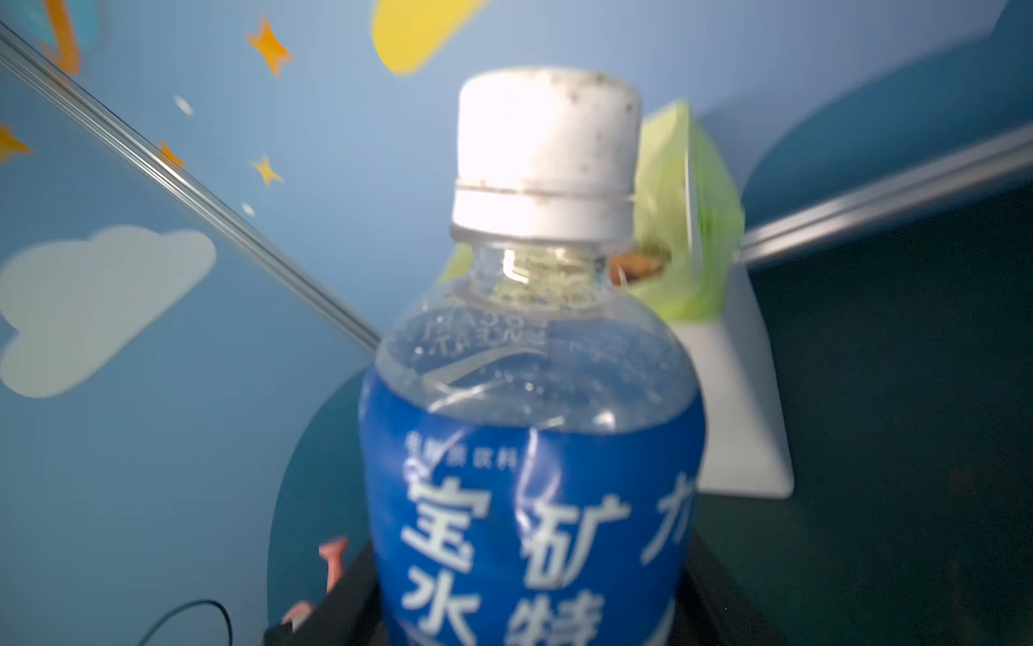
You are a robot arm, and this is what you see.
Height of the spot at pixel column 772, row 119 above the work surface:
204 millimeters
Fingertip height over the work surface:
379 millimeters
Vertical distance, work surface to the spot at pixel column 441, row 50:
475 millimeters
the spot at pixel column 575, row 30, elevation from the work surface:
402 millimeters
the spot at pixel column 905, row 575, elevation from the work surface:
0 millimeters
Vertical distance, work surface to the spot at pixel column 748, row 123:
213 millimeters
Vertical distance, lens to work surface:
458 millimeters
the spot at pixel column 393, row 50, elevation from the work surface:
510 millimeters
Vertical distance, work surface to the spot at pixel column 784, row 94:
224 millimeters
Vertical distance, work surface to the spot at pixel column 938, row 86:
154 millimeters
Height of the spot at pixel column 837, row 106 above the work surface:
183 millimeters
